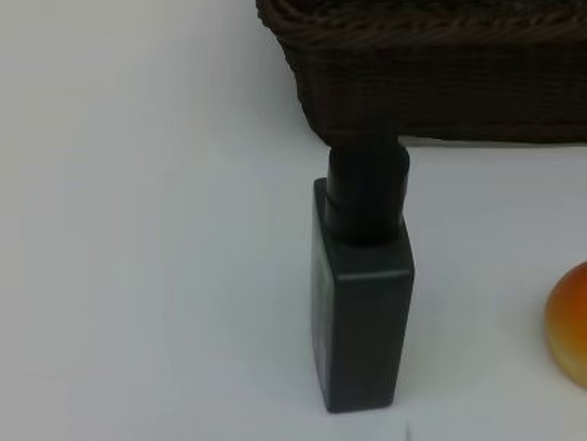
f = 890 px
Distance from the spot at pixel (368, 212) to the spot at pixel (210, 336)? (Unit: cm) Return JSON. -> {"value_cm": 16.4}
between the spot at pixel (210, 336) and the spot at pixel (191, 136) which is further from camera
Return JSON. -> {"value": "spot at pixel (191, 136)"}
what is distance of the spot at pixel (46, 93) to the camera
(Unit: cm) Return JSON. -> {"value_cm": 60.1}
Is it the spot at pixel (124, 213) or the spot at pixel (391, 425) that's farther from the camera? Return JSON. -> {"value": "spot at pixel (124, 213)"}
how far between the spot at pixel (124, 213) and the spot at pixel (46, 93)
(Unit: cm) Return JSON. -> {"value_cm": 12.6}
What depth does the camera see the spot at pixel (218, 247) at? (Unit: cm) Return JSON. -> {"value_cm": 50.8}
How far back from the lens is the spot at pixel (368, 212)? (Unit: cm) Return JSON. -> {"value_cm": 33.1}
